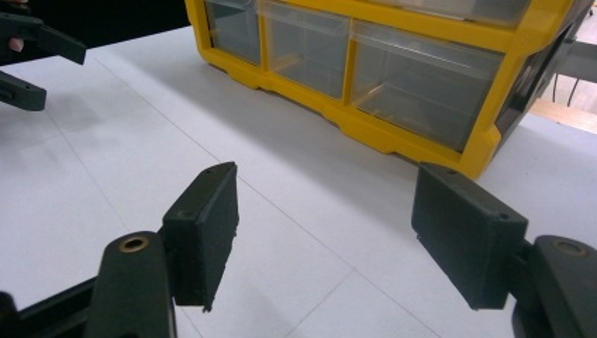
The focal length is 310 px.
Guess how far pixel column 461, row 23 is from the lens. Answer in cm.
19.7 cm

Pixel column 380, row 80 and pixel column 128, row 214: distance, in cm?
23.4 cm

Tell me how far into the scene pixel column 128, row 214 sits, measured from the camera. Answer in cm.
23.5 cm

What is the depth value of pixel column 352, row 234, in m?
0.219 m

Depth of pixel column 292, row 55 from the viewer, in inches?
13.1 in

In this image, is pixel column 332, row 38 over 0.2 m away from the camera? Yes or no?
yes

